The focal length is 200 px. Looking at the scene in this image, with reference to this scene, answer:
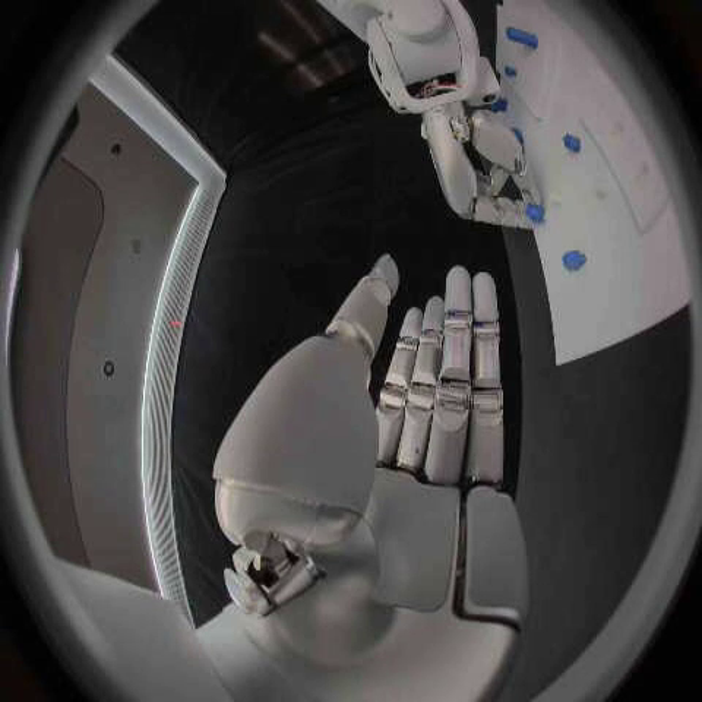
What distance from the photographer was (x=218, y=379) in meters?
0.893

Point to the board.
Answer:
(629, 218)

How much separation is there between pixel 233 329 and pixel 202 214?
3.808ft

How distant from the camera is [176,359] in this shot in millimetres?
1120

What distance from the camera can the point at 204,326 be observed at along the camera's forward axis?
3.428ft

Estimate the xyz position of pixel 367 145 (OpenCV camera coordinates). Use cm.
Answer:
(7.0, -88.2, 86.0)

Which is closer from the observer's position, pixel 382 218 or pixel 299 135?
pixel 382 218

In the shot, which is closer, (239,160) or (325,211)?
(325,211)

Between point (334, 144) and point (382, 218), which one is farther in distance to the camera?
point (334, 144)

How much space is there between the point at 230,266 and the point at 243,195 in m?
0.593

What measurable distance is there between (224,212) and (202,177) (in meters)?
0.444

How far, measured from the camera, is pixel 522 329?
0.240 m

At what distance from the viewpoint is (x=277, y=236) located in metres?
0.955

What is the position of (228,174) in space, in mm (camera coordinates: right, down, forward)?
(-1263, -1409, 1469)

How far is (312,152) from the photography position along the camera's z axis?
103.3 centimetres

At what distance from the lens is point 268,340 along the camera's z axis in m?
0.818

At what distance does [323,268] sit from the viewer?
0.788 meters

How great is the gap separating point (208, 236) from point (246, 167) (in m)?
0.625
